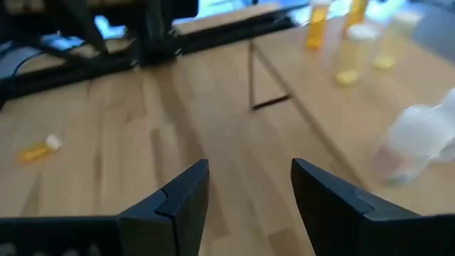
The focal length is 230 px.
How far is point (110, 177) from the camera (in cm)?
37.9
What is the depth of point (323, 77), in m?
0.275
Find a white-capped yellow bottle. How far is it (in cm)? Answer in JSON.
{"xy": [354, 50], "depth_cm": 23.2}
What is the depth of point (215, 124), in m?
0.436
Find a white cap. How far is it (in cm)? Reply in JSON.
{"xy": [362, 31], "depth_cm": 22.3}
